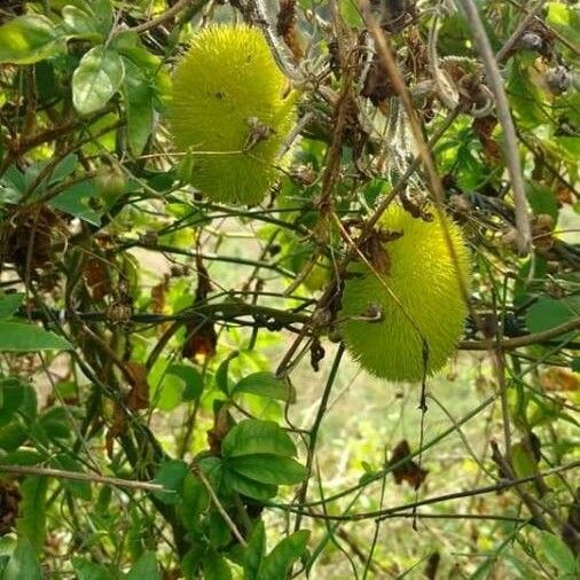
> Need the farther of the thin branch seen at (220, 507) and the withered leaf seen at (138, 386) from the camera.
withered leaf
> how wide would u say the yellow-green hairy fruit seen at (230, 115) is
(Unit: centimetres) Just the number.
4.3
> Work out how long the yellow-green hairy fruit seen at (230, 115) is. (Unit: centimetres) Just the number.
6.2
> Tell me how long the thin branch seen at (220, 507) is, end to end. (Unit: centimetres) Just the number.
3.2
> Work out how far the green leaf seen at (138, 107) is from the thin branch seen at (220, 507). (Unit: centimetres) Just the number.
14.5
